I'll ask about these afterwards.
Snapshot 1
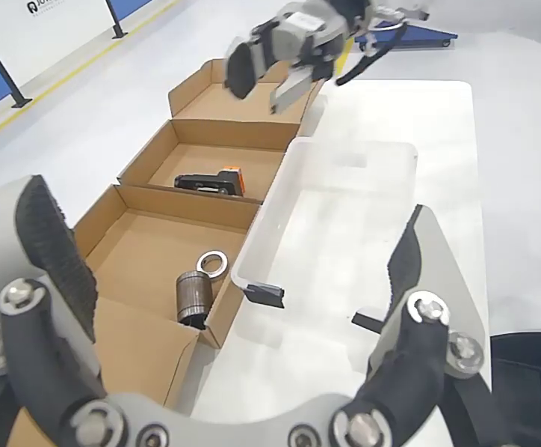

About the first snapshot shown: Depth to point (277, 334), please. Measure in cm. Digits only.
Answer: 48.9
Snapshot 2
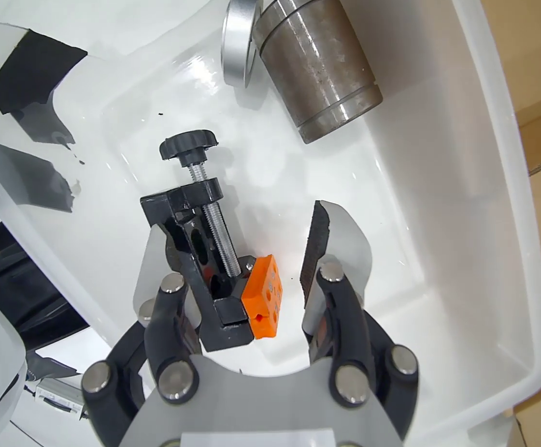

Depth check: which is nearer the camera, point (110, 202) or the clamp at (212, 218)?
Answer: clamp at (212, 218)
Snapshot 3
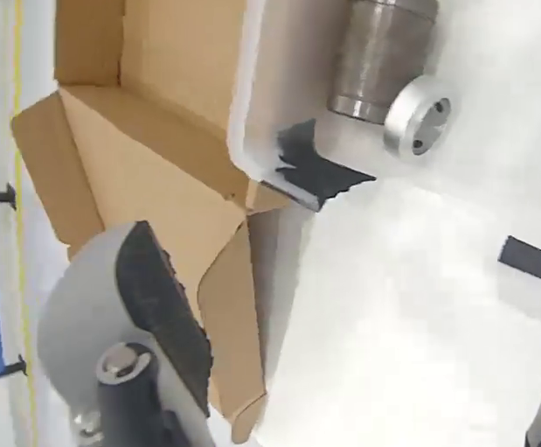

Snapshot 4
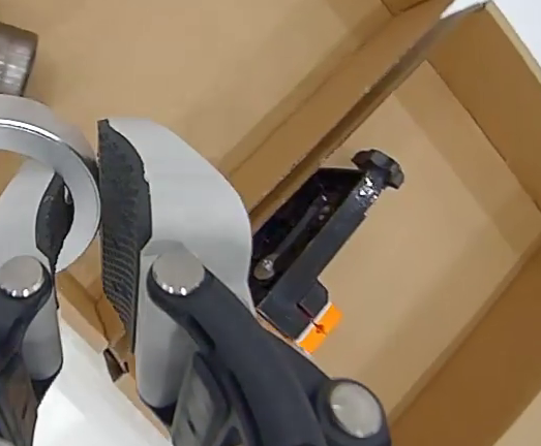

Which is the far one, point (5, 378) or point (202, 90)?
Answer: point (202, 90)
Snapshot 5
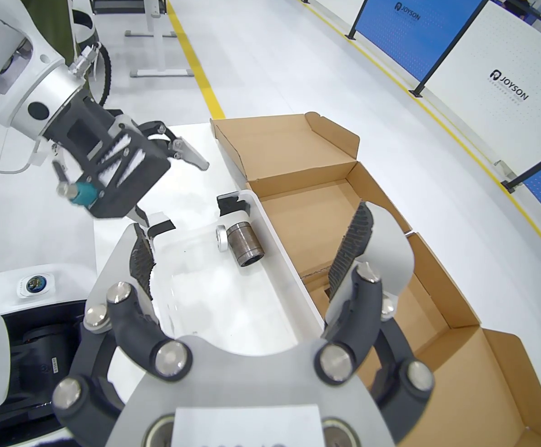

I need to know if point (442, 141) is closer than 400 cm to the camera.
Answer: Yes.
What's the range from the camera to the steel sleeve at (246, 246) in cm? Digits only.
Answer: 39.1
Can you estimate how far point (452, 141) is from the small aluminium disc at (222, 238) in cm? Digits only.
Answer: 283.1
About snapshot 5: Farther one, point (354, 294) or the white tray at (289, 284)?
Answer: white tray at (289, 284)
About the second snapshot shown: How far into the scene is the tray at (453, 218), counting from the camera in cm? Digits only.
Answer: 13.5
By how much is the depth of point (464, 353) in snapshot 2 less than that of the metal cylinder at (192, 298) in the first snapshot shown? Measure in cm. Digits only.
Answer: 32.0
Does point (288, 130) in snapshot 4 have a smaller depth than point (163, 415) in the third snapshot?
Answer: No.
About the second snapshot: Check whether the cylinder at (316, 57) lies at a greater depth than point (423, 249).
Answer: No.
